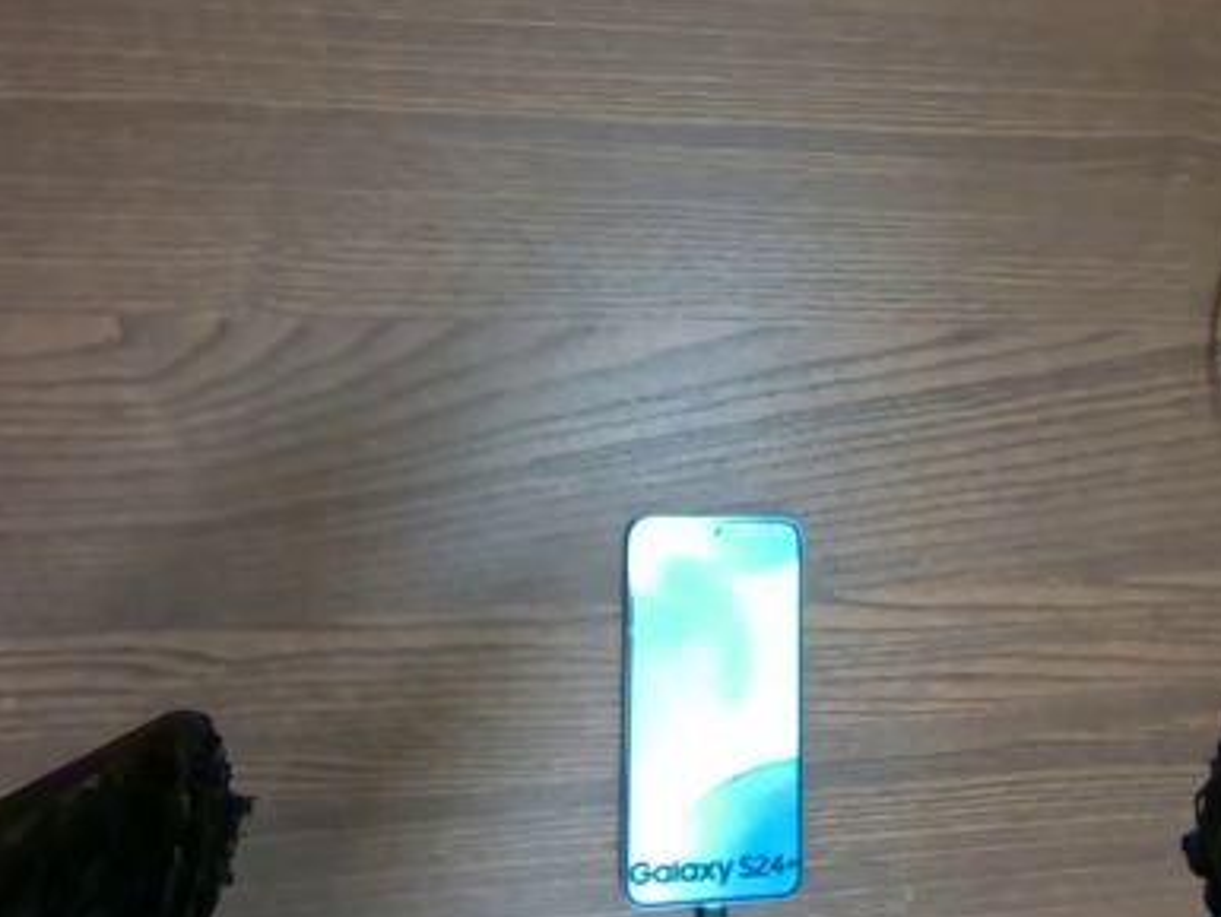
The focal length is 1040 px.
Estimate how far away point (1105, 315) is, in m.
0.506
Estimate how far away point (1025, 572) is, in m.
0.481
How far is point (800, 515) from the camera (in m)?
0.458
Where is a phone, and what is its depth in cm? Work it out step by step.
Position in the image: (715, 566)
Opposite edges: (711, 518), (711, 902)
Span in the image = 902 − 518 = 384 px
Real span ≈ 15.7 cm
Depth = focal length × real span ÷ span in the image = 1040 × 15.7 ÷ 384 = 42.5 cm
